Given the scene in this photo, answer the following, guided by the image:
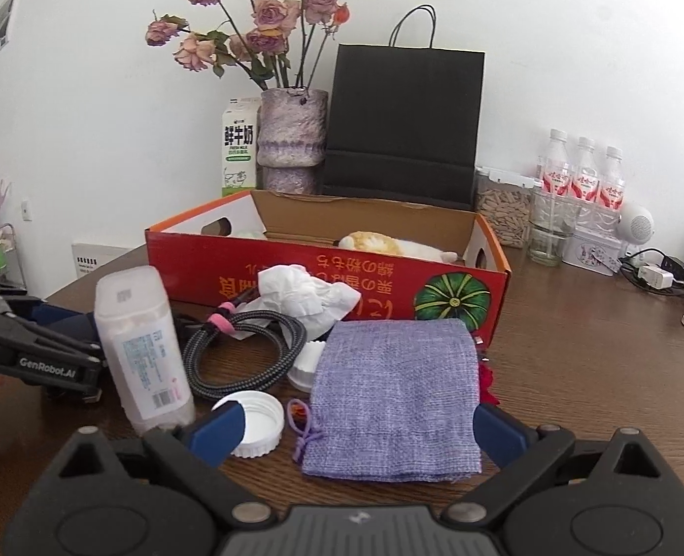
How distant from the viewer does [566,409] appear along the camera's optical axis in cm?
21.3

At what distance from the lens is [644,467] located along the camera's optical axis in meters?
0.055

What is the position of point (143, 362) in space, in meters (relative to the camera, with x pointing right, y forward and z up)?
(-0.100, 0.160, -0.039)

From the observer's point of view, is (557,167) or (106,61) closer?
(557,167)

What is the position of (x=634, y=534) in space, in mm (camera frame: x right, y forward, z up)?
(47, 33, -40)

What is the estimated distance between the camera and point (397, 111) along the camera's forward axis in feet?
1.847

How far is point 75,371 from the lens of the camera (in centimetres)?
16.0

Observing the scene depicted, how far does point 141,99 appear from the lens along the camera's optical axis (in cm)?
79.5

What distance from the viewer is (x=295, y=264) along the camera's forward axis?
28.4 centimetres

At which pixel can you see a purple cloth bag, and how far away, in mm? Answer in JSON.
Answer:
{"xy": [394, 391], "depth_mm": 197}

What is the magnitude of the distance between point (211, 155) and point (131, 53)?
1.453 ft

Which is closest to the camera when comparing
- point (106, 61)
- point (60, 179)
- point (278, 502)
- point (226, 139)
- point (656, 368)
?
point (278, 502)

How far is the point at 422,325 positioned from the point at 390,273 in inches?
1.85

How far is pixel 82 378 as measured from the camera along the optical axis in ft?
0.536

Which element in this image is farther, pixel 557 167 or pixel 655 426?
pixel 557 167

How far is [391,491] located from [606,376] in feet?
0.735

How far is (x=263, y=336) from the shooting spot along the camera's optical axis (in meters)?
0.285

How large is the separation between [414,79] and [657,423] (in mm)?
576
